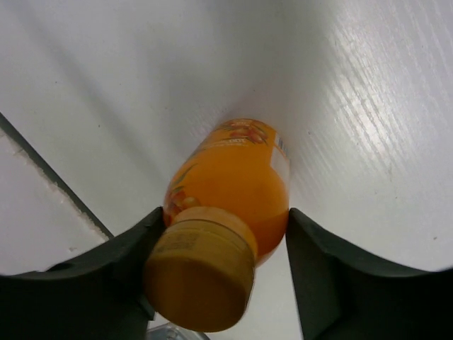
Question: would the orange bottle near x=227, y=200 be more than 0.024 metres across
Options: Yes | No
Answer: Yes

